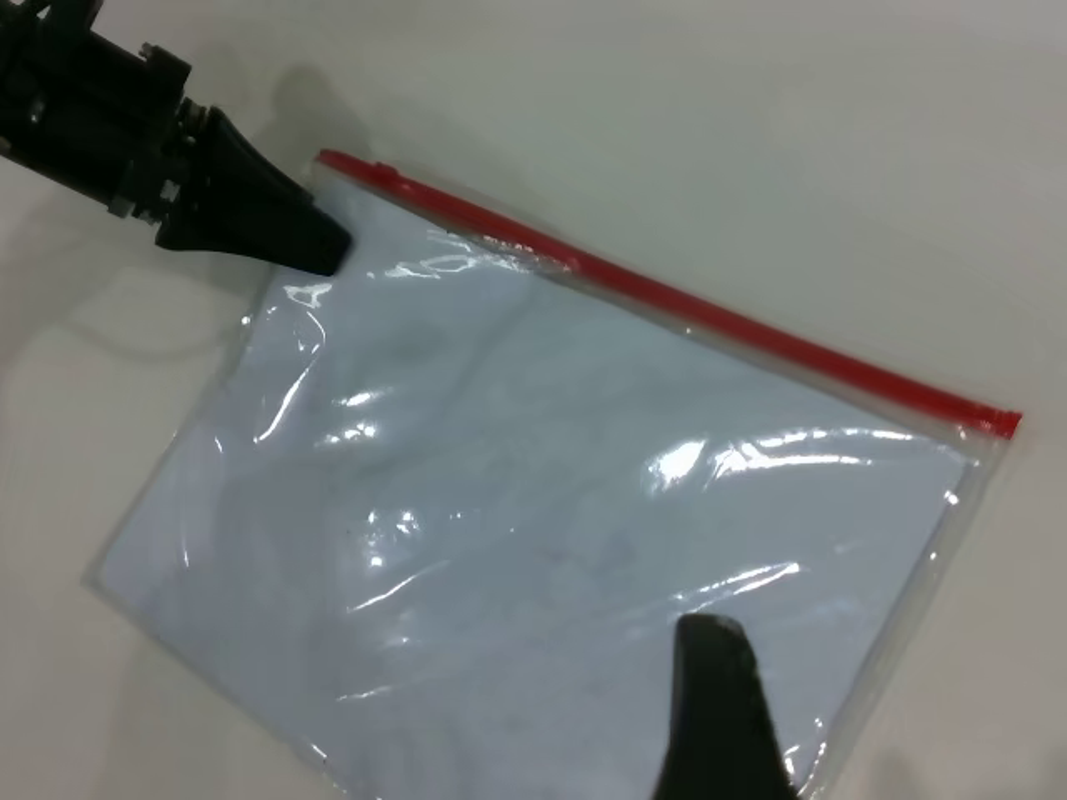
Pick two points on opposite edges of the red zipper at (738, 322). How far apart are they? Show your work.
True size: about 30.9 cm
Opposite edges: (319, 158), (1013, 430)
Apparent size = sqrt((1013 - 319)^2 + (430 - 158)^2) = 745 px
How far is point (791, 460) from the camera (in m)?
0.351
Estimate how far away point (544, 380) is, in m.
0.392
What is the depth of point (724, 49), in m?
0.421
